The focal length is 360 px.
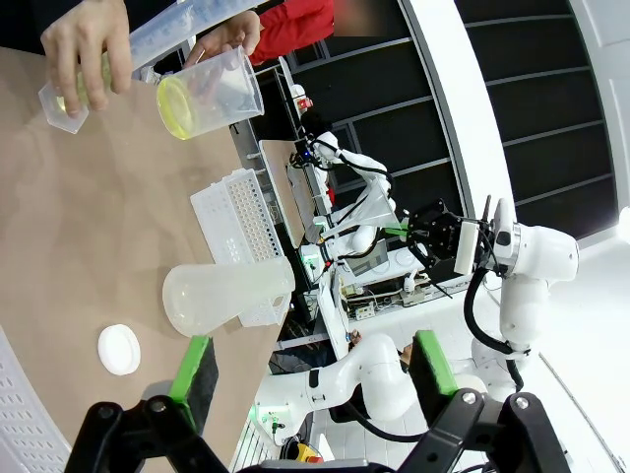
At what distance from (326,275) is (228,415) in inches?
70.90

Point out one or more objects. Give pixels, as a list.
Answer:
- beaker (210, 93)

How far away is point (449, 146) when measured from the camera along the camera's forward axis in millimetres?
3968

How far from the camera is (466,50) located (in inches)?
135.21

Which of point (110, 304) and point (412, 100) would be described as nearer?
point (110, 304)

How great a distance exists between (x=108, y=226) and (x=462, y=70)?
4.186 meters

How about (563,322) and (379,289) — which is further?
(379,289)

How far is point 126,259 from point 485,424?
40.7cm

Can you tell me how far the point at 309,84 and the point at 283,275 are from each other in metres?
4.082

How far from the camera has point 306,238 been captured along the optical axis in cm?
222.8

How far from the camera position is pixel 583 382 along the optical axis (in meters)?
2.249

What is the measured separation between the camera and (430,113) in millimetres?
3878

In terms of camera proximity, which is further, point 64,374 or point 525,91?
point 525,91

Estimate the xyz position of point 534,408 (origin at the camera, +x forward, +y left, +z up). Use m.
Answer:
(0.084, -0.066, -0.049)

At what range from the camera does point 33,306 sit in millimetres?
234

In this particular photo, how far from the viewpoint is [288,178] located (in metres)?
2.136

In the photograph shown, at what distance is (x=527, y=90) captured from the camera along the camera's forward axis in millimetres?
3461

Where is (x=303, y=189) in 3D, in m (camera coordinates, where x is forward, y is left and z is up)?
(2.520, 0.069, 0.381)
